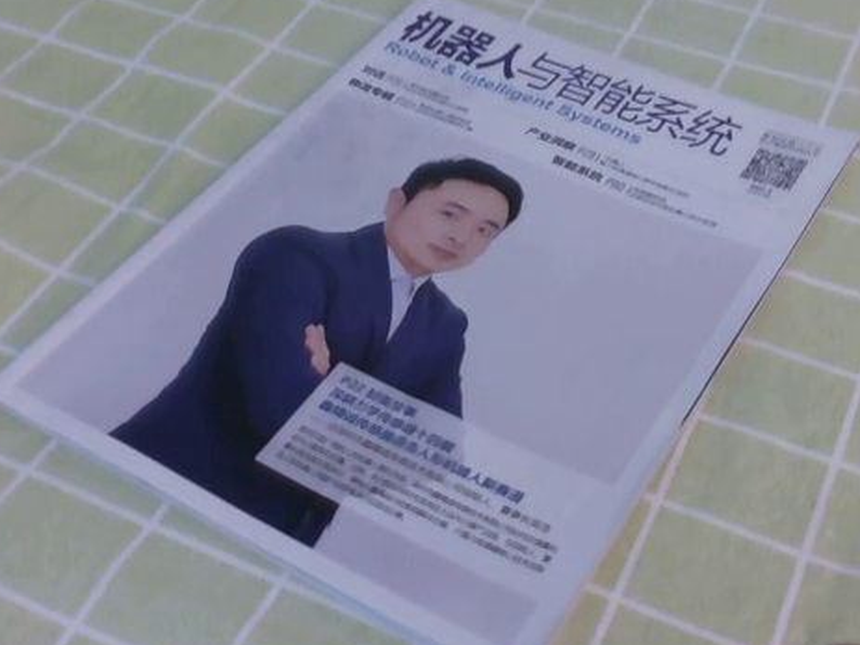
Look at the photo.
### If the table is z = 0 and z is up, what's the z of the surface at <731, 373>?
about 0.000 m

